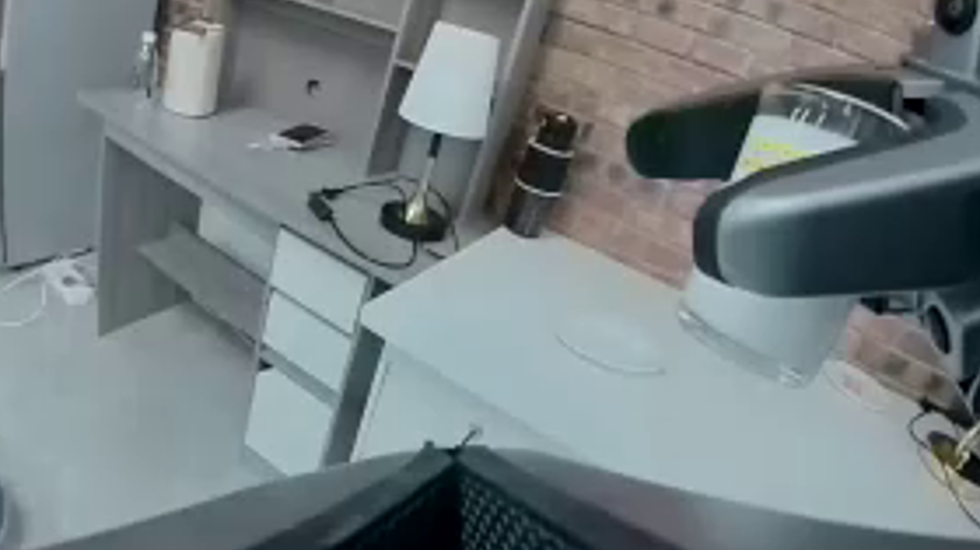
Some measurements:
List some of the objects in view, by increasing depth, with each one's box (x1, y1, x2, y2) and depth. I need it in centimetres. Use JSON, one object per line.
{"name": "white table lamp", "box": [382, 21, 500, 242], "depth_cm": 86.8}
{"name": "black cylindrical bottle", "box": [504, 112, 581, 238], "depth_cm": 101.6}
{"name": "white paper towel roll", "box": [161, 21, 224, 119], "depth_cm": 117.6}
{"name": "gray desk with shelves", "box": [80, 91, 434, 473], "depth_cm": 149.4}

